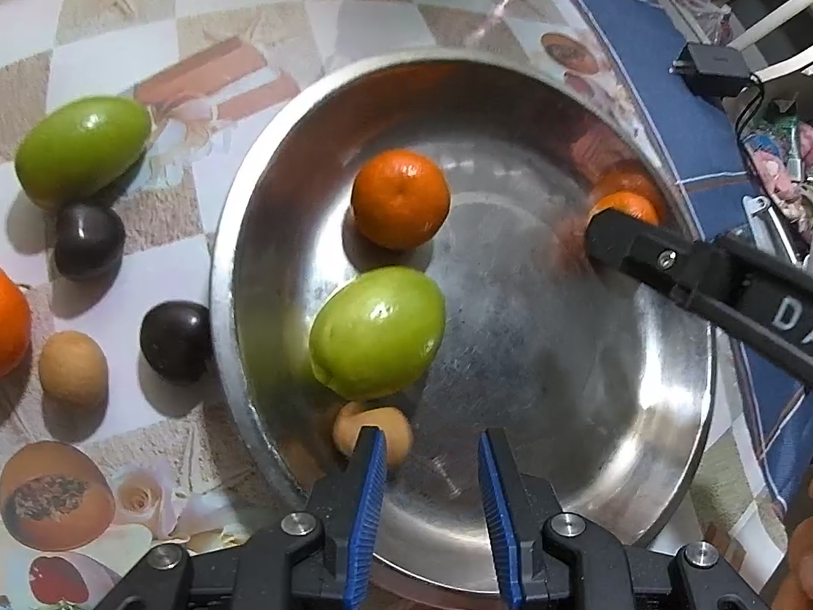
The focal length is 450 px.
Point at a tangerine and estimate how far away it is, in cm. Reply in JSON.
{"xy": [401, 197], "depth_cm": 15.2}
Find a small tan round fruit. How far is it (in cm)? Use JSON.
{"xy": [73, 366], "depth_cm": 10.5}
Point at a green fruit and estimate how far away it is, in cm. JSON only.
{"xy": [376, 332], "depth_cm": 13.5}
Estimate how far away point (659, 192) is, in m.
0.213
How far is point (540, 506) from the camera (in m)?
0.086
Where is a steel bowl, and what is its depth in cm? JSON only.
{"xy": [595, 375], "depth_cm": 20.8}
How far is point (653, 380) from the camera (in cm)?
21.7
